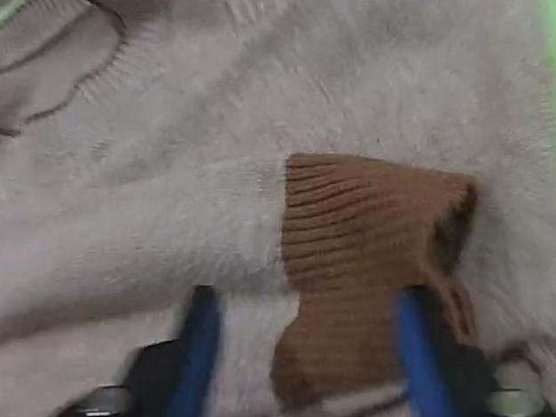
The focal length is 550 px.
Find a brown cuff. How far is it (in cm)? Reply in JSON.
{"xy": [367, 258], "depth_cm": 15.0}
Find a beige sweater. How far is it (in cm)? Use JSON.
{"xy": [154, 196], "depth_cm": 20.3}
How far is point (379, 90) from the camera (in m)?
0.178
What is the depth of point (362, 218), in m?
0.153
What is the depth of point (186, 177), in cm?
20.1
